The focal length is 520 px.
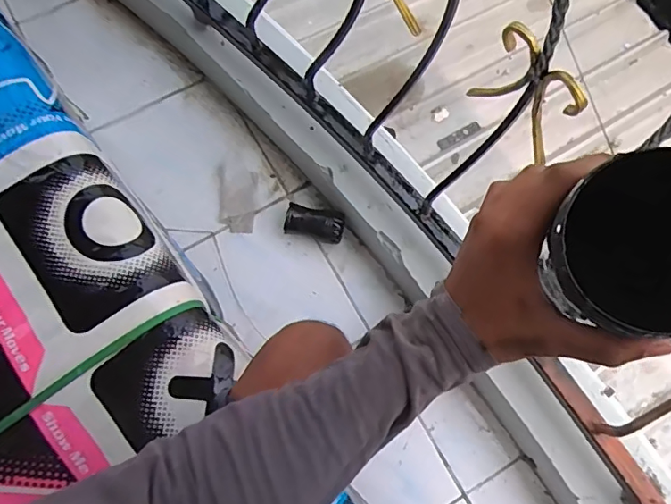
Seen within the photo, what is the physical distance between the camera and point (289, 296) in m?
0.947

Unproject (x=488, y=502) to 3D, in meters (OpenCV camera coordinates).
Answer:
(0.252, 0.412, 0.837)

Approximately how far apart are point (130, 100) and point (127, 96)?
0.041 feet

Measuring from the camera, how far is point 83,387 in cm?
56.0

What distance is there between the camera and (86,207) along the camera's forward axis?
61.0 cm

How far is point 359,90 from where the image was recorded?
2.015 m

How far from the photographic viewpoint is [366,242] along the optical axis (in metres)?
0.903

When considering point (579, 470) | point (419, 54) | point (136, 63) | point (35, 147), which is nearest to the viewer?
point (35, 147)

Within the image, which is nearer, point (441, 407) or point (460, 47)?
point (441, 407)

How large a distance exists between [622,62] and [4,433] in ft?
8.445

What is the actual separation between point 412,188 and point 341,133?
15.3 centimetres

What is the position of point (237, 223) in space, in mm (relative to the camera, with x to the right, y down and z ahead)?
(-179, -52, 961)

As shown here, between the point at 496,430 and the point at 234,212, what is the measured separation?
1.981ft

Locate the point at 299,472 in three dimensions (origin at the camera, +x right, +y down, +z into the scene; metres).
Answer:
(-0.022, 0.138, 0.325)

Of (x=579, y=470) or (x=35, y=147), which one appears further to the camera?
(x=579, y=470)

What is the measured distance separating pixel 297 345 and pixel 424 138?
75.84 inches

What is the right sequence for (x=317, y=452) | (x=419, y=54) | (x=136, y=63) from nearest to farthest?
(x=317, y=452) → (x=136, y=63) → (x=419, y=54)

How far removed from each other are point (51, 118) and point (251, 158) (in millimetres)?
388

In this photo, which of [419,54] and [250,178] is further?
[419,54]

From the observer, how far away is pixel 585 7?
2411 millimetres

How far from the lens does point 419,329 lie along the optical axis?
1.070 feet

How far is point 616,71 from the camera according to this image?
218.2cm

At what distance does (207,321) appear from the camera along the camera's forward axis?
1.977ft
